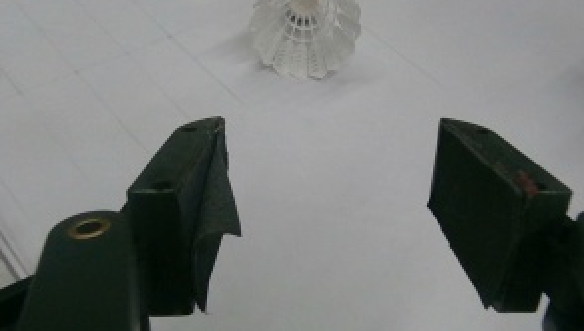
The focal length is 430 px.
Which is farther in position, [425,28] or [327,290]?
[425,28]

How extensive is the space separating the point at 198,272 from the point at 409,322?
13.1 cm

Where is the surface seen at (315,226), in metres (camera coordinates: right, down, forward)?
(0.012, 0.029, 0.207)

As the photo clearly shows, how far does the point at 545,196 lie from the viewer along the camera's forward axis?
0.244 ft

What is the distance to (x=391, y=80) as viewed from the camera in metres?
0.282

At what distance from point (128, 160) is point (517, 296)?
0.183 metres

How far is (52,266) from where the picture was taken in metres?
0.067

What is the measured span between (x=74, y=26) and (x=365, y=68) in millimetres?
181

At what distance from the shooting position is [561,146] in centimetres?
26.8

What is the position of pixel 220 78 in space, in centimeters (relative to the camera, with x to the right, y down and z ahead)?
(-4.2, -5.1, 25.9)

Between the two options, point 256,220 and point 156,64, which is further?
point 156,64

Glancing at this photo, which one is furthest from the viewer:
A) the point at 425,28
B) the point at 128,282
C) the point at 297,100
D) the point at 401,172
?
the point at 425,28

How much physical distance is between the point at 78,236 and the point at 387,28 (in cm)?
28.7

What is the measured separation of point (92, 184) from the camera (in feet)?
0.667

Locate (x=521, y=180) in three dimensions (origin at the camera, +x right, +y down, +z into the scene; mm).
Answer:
(43, 3, 79)

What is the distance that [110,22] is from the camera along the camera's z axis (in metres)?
0.274

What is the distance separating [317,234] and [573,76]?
9.72 inches

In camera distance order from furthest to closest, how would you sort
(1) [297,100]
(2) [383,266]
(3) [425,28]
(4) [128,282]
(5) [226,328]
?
1. (3) [425,28]
2. (1) [297,100]
3. (2) [383,266]
4. (5) [226,328]
5. (4) [128,282]

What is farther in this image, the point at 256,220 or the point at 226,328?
the point at 256,220

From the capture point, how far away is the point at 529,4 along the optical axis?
370 mm

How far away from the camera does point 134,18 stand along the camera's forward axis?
280mm

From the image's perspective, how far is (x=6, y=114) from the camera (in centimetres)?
22.0

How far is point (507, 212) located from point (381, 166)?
0.513ft
